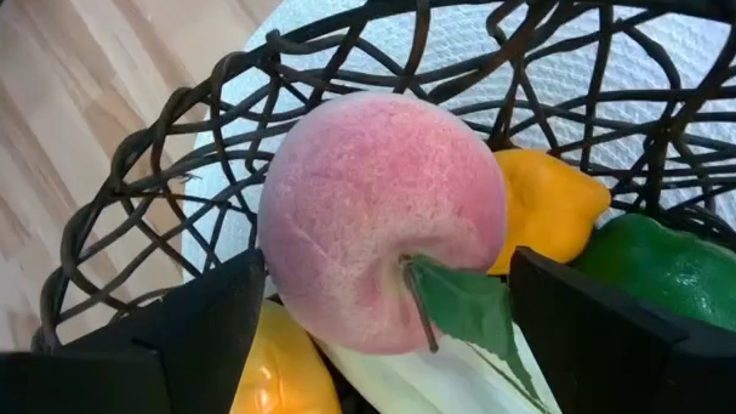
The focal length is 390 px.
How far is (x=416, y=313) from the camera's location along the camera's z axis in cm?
10.4

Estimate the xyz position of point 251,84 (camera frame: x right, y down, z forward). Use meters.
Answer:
(-0.068, -0.071, 0.227)

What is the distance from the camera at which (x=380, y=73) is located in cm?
20.5

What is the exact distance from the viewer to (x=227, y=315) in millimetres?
81

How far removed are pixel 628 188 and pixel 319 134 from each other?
0.124 m

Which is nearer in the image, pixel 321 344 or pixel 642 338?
pixel 642 338

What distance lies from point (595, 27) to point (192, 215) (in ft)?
0.756

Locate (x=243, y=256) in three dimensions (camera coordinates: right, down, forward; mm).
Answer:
(-32, 13, 99)

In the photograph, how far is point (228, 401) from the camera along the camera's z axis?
0.275 feet

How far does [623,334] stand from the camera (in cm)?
6.8

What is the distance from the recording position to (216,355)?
0.077 metres

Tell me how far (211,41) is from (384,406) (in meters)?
0.222

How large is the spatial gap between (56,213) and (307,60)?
0.222 m

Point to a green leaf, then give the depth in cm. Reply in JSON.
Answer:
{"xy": [467, 307], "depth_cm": 9.8}

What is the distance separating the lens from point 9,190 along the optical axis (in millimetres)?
294

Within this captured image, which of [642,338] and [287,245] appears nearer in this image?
[642,338]

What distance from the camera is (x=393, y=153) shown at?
0.093m

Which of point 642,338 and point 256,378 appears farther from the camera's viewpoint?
point 256,378
